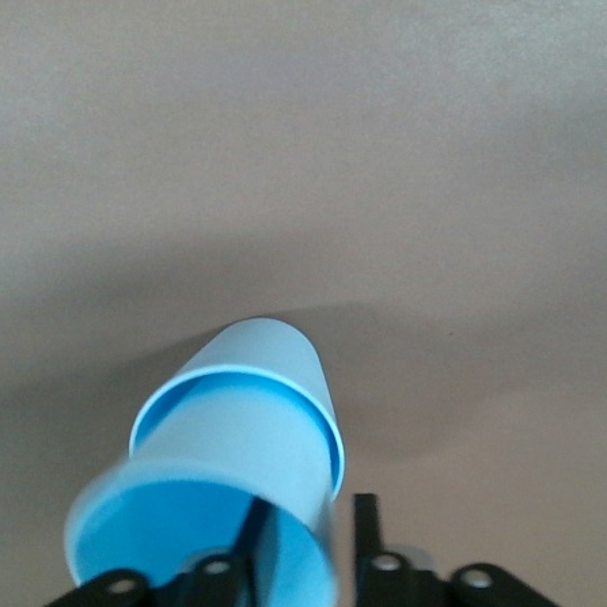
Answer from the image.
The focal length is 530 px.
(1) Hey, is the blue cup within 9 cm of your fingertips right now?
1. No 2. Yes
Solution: 2
